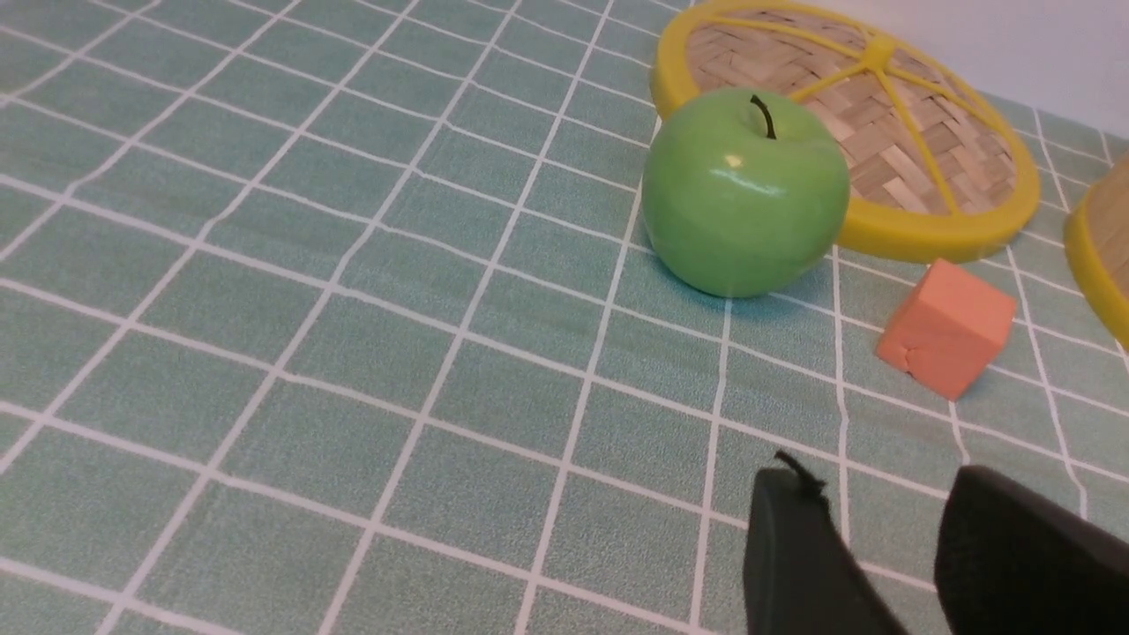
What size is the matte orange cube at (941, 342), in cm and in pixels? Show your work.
True size ≈ 4.7 cm
Endpoints: (918, 380), (980, 280)
Size in the image = √((980 − 918)² + (380 − 280)²) = 118 px
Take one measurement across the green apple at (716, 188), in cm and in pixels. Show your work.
True size ≈ 7.7 cm
Endpoints: (644, 175), (845, 213)
Size in the image = √((845 − 644)² + (213 − 175)²) = 205 px
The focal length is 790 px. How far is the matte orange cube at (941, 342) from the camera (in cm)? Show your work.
Distance = focal length × true size / size in the image = 790 × 4.7 / 118 = 31.5 cm
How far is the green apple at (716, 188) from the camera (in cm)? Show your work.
Distance = focal length × true size / size in the image = 790 × 7.7 / 205 = 29.7 cm
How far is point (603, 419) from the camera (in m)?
0.271
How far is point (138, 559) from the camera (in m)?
0.204
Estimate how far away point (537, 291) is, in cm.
30.6
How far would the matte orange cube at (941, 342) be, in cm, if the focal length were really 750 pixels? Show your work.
Distance = focal length × true size / size in the image = 750 × 4.7 / 118 = 29.9 cm
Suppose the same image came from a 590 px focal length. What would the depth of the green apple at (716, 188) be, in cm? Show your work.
Distance = focal length × true size / size in the image = 590 × 7.7 / 205 = 22.2 cm
